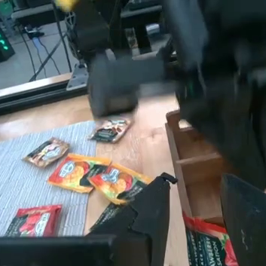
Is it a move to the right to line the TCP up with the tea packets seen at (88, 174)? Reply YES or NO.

NO.

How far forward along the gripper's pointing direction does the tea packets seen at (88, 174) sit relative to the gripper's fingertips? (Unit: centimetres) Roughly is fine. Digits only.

22

